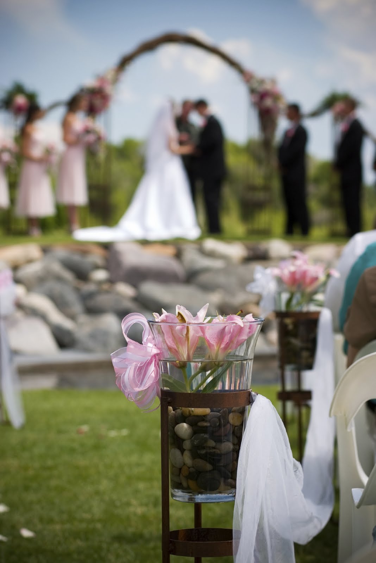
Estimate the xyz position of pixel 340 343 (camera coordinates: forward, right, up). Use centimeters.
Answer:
(688, 69, -28)

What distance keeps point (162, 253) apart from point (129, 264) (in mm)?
1179

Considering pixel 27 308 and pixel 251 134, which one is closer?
pixel 27 308

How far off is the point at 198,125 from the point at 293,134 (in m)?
1.67

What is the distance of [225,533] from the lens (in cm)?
365

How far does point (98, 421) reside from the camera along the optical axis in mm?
10969

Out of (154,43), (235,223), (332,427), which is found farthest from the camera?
(235,223)

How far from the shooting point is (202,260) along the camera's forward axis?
2053cm

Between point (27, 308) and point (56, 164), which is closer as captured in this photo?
point (27, 308)

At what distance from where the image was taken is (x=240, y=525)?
333 cm

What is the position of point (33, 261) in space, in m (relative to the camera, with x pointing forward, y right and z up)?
(20.05, -2.03, 0.26)

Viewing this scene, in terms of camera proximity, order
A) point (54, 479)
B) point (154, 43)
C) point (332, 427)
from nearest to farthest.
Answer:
point (332, 427) → point (54, 479) → point (154, 43)

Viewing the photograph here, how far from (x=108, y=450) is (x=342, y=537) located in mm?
4563

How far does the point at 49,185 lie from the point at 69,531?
17.1 meters

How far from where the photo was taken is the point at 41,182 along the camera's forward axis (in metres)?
23.1

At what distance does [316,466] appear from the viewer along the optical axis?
566cm

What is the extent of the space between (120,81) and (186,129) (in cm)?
145

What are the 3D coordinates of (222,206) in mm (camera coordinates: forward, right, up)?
(39219, 896, 1942)

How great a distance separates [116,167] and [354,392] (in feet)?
126

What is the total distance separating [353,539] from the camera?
4.48 metres

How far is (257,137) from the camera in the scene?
2320cm

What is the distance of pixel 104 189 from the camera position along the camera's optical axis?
22516 millimetres
